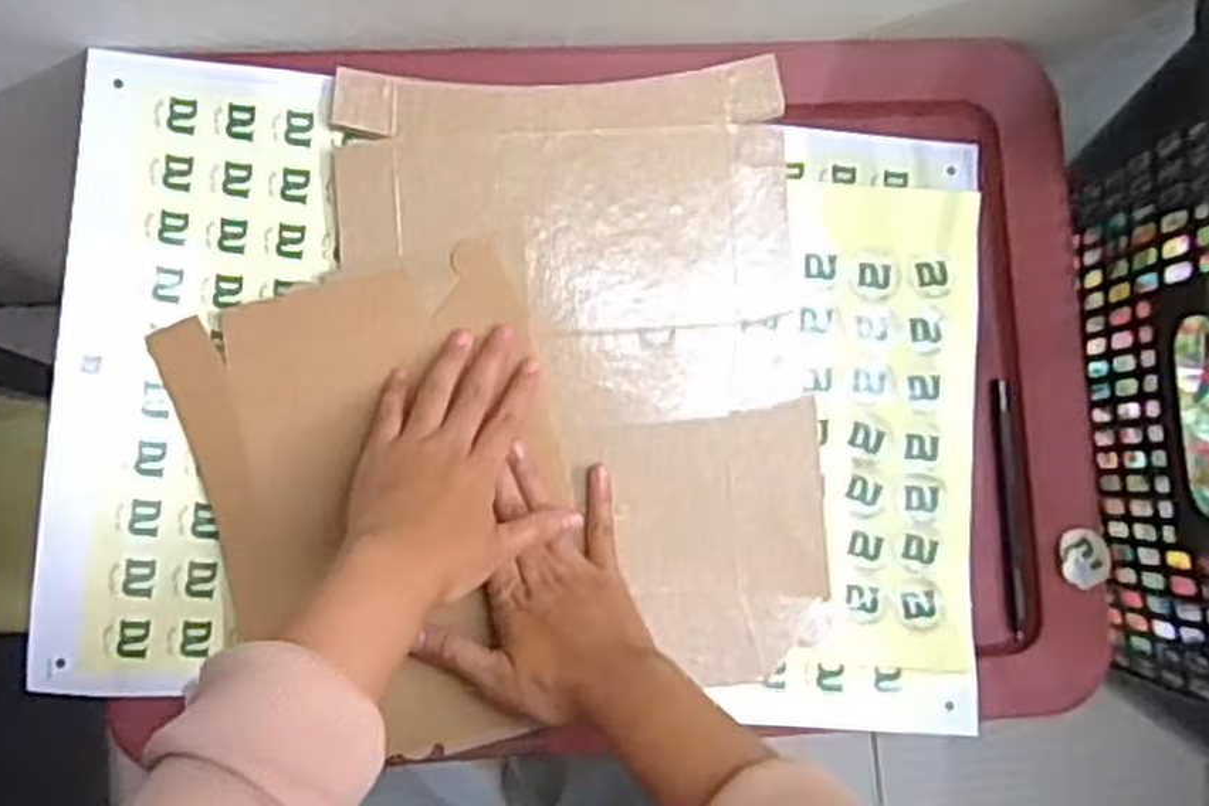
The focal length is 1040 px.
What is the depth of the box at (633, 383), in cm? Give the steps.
Edge pixels: (148, 352), (799, 352)
True size ≈ 34.5 cm
Size in the image = 799 - 148 = 651 px
Distance = focal length × true size / size in the image = 1040 × 34.5 / 651 = 55.1 cm
